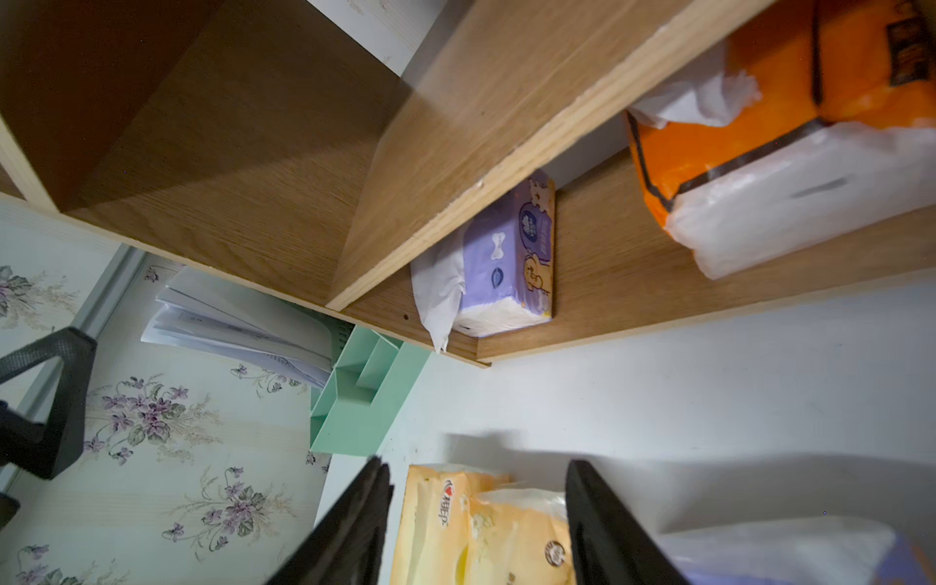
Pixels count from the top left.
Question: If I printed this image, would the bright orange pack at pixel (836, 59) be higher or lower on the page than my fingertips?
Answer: higher

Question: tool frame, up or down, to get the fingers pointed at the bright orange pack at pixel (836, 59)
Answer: up

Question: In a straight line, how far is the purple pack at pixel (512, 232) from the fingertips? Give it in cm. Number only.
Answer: 18

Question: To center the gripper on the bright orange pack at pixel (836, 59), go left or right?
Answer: right

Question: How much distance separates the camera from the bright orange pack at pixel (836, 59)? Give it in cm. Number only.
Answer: 11

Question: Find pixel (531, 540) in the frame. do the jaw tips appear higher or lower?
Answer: higher

